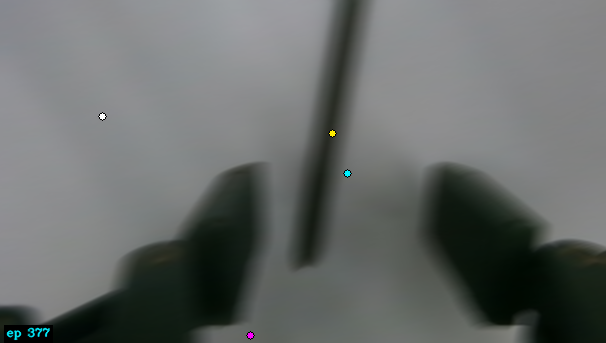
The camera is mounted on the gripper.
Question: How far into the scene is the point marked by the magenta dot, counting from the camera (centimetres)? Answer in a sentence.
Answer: The point marked by the magenta dot sits 12.6 centimeters from the camera.

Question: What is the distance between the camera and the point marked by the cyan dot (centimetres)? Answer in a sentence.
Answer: The camera is separated from the point marked by the cyan dot by 11.6 centimeters.

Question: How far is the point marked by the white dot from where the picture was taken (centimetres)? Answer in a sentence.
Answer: The camera depth at the point marked by the white dot is 12.1 centimeters.

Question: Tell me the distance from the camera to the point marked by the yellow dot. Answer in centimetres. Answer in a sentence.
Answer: From the lens, the point marked by the yellow dot is about 11.1 centimeters away.

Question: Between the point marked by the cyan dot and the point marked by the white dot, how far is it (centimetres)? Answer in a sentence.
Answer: Between the point marked by the white dot and the point marked by the cyan dot, the distance is 8.5 centimeters.

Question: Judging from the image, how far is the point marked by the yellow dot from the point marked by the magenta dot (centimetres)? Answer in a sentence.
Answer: A straight line from the point marked by the yellow dot to the point marked by the magenta dot would be 7.6 centimeters long.

